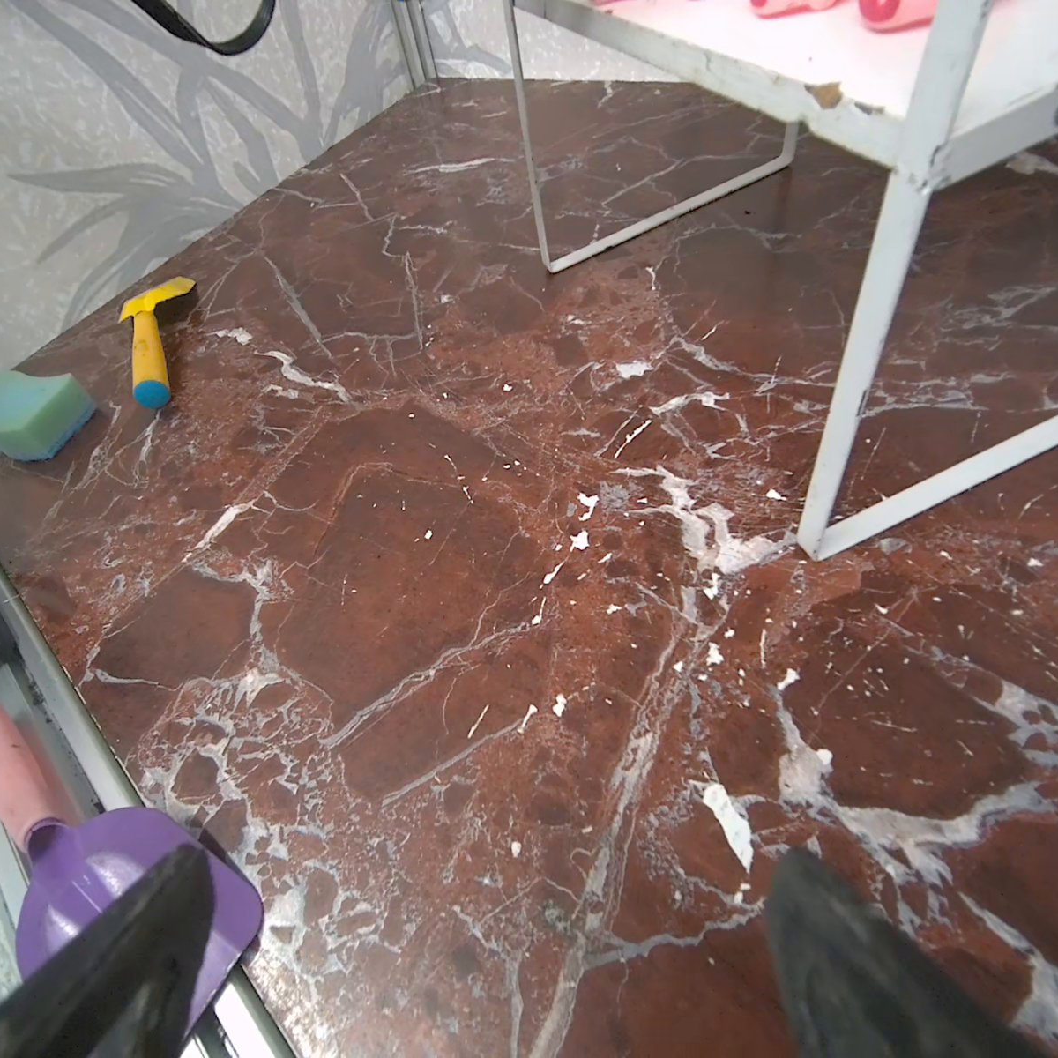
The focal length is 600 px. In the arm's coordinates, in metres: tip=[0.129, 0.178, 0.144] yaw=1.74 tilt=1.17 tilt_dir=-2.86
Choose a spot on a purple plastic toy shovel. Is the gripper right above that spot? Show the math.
Purple plastic toy shovel: pixel (93, 857)
Spot straight below the gripper: (583, 970)
Gap right in the image ≈ -0.186 m
Gap up in the image ≈ 0.039 m
Image right, in the arm's axes = (cos(yaw), sin(yaw)) = (cos(1.74), sin(1.74)) = (-0.168, 0.986)
Image up, in the arm's axes = (-sin(yaw), cos(yaw)) = (-0.986, -0.168)
Move = gap right * image right + gap up * image up = -0.186 * (-0.168, 0.986) + 0.039 * (-0.986, -0.168) = (-0.007, -0.190) m
New position = tip + move = (0.129, 0.178) + (-0.007, -0.190) = (0.122, -0.012) m
Length of the move = sqrt((-0.007)^2 + (-0.190)^2) = 0.190 m
Lined up (within 0.02 m)? 0.190 >= 0.02, so no
